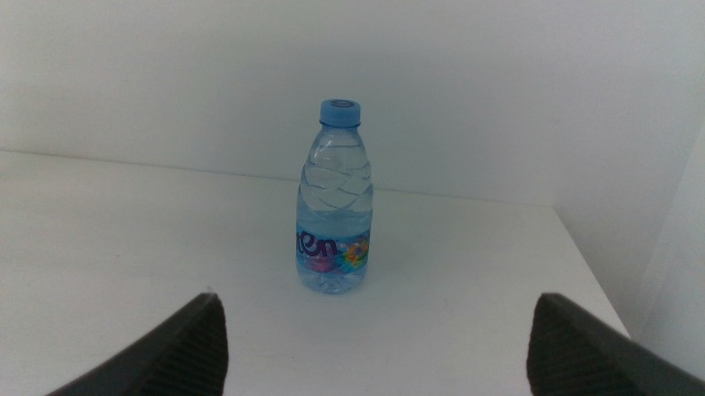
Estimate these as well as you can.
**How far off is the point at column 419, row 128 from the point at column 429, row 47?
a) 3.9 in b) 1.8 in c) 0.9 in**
a

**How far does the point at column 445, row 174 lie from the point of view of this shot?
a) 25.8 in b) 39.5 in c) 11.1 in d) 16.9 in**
a

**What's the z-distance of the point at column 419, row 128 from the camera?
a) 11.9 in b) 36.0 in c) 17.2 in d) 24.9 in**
d

